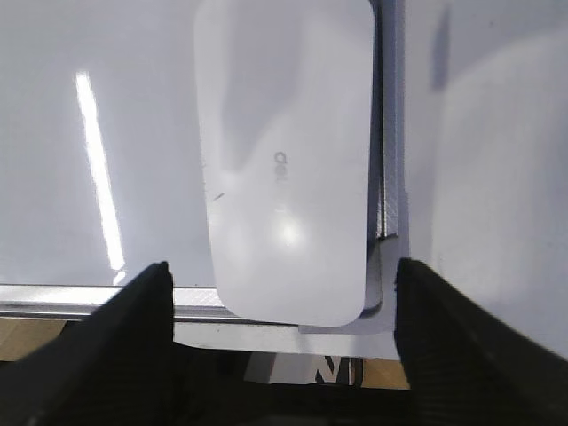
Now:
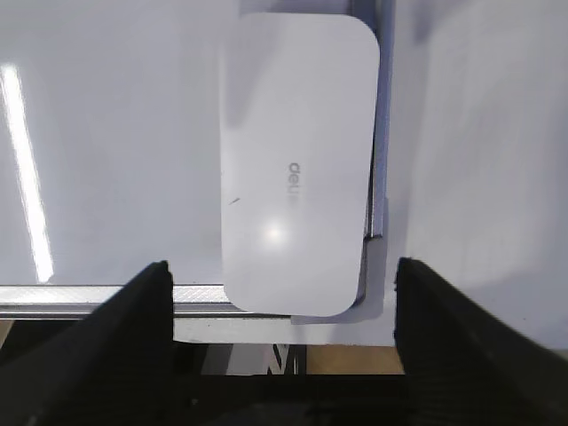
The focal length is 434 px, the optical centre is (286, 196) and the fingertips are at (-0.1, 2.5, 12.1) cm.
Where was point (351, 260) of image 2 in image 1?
[353, 263]
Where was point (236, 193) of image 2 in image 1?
[220, 187]
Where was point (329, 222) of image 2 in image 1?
[325, 219]
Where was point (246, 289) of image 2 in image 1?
[239, 294]
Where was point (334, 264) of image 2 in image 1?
[333, 267]
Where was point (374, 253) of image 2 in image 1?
[389, 255]
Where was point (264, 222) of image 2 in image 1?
[254, 219]
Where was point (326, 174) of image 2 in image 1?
[316, 164]
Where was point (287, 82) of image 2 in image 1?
[268, 59]
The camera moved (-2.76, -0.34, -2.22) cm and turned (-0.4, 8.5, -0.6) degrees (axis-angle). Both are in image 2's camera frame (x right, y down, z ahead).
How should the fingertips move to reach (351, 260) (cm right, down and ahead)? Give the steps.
Same point in image 1: (353, 263)
Lens distortion: small
Corrected for the turn = (353, 263) rotated by (0.4, -8.5, 0.6) degrees = (287, 259)
Disparity in x = 287 - 351 = -64 px
Pixels from centre = 287 - 286 = 1 px
Depth = (focal length * move right - pixels from centre * move ahead) / disparity = (434 * (-2.76) - 1 * (-2.22)) / (-64) = (-1197.84 - (-2.22)) / (-64) = -1195.62 / (-64) = 18.7 cm
Right of the camera = (x - centre x) * depth / focal length = (351 - 286) * 18.7 / 434 = 2.8 cm
Down from the camera = (y - centre y) * depth / focal length = (260 - 196) * 18.7 / 434 = 2.8 cm
Offset = (right, down, depth) - fingertips = (2.8, 2.8, 18.7) - (-0.1, 2.5, 12.1) = (2.9, 0.3, 6.6) cm
If I closed now, would that point be between the fingertips? no
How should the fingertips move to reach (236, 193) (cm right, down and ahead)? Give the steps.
Same point in image 1: (220, 187)
Lens distortion: small
Corrected for the turn = (220, 187) rotated by (0.4, -8.5, 0.6) degrees = (152, 183)
Disparity in x = 152 - 236 = -84 px
Pixels from centre = 152 - 286 = -134 px
Depth = (focal length * move right - pixels from centre * move ahead) / disparity = (434 * (-2.76) - (-134) * (-2.22)) / (-84) = (-1197.84 - 297.48) / (-84) = -1495.32 / (-84) = 17.8 cm
Right of the camera = (x - centre x) * depth / focal length = (236 - 286) * 17.8 / 434 = -2.1 cm
Down from the camera = (y - centre y) * depth / focal length = (193 - 196) * 17.8 / 434 = -0.1 cm
Offset = (right, down, depth) - fingertips = (-2.1, -0.1, 17.8) - (-0.1, 2.5, 12.1) = (-2.0, -2.6, 5.7) cm
If I closed now, would that point be between the fingertips? no
